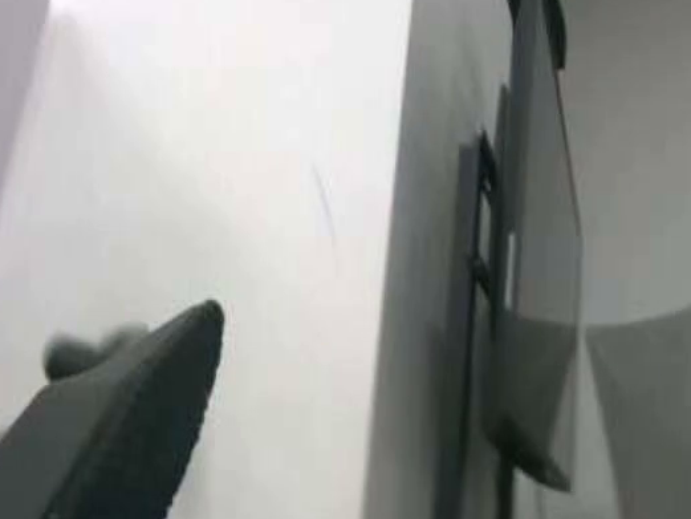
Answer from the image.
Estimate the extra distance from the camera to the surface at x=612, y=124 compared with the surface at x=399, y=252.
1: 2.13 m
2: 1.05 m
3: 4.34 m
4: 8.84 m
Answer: 1
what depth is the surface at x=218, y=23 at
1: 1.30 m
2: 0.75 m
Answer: 1
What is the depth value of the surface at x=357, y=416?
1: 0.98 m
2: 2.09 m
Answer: 1
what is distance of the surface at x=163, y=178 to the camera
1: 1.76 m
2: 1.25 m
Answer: 2
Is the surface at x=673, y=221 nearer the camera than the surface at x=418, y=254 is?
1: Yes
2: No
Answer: 2
